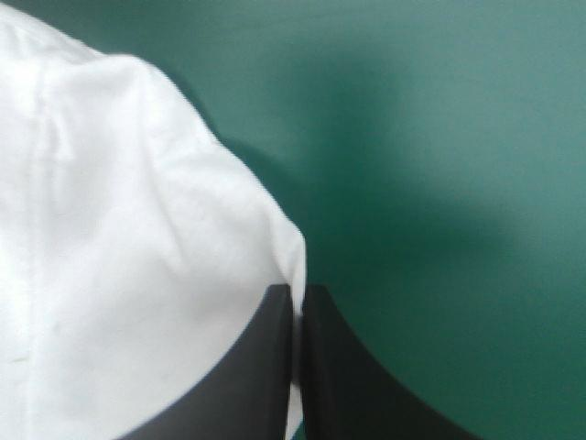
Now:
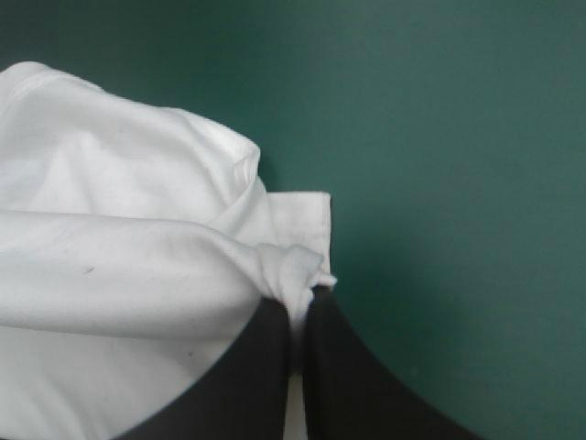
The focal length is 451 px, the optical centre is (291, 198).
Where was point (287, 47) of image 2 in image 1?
out of view
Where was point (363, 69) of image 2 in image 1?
out of view
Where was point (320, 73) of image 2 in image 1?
out of view
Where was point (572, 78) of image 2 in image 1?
out of view
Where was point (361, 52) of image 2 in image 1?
out of view
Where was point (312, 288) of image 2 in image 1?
on the gripper
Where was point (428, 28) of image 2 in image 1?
out of view
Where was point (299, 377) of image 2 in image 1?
on the gripper
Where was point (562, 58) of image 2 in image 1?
out of view
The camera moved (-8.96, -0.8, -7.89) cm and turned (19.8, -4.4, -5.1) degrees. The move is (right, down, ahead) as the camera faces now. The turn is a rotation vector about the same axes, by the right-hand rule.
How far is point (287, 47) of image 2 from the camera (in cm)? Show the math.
Same point in image 1: out of view, so can't triangulate
Depth ≈ 24.2 cm
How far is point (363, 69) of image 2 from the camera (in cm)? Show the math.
Same point in image 1: out of view, so can't triangulate
Depth ≈ 23.3 cm
